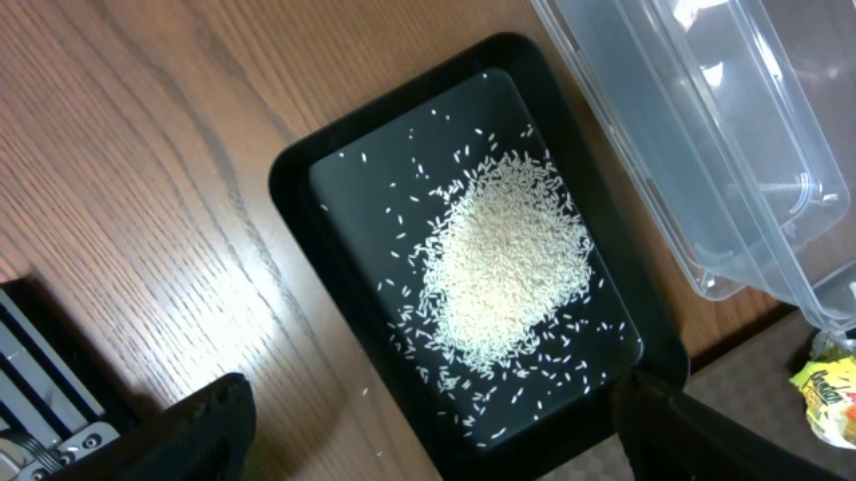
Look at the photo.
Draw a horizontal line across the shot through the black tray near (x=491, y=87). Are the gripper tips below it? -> Yes.
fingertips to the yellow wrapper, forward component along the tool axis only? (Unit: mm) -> Looks like 175 mm.
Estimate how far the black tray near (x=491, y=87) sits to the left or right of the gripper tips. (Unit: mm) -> 42 mm to the right, approximately.
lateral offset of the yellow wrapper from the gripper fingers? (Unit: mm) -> My estimate is 297 mm to the right.
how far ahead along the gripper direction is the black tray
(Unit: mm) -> 244 mm ahead.
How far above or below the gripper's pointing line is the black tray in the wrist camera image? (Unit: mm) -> I'd say 36 mm up.
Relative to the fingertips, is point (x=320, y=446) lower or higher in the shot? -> Point (x=320, y=446) is lower in the shot.
